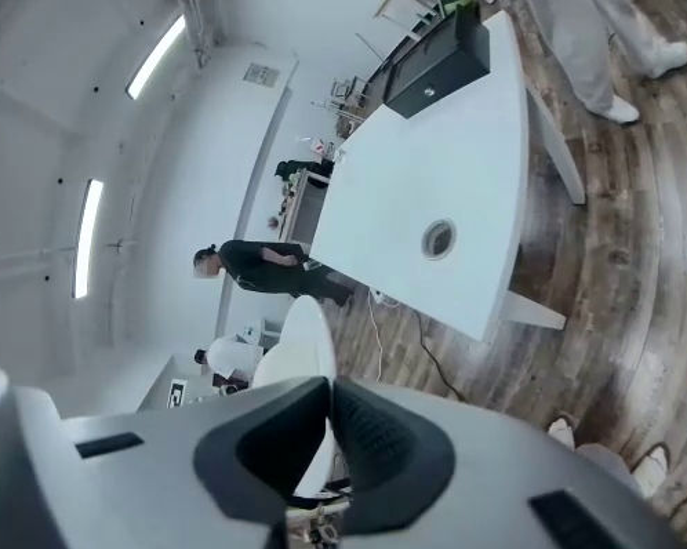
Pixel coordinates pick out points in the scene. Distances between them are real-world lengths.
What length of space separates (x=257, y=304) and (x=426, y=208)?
2.505 metres

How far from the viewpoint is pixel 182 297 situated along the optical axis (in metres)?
2.207

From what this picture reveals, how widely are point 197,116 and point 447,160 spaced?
3.186 metres

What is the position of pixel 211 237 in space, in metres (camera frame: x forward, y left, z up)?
(2.265, 1.614, 0.455)

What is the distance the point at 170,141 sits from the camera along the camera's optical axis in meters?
1.877

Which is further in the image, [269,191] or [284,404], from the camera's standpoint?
[269,191]

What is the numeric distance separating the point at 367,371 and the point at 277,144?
2.838m

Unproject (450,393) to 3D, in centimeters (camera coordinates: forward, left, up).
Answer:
(97.1, -57.6, -62.9)

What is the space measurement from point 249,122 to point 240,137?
25.4cm

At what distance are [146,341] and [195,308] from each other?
36.26 inches

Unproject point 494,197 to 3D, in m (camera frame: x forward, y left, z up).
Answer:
(0.289, -0.243, 0.121)

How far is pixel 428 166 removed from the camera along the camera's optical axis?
0.437 meters

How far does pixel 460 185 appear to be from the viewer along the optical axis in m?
0.354

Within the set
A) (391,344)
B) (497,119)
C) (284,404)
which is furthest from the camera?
(391,344)

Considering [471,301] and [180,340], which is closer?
[471,301]

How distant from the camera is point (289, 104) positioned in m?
2.378

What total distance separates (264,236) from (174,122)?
201.3 cm

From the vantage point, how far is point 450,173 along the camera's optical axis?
1.238 feet

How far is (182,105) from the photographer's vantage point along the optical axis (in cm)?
184.0

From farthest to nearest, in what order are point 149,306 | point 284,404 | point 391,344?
point 149,306 → point 391,344 → point 284,404

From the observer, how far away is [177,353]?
2244mm

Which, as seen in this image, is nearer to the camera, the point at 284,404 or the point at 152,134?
the point at 284,404

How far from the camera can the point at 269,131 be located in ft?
7.704
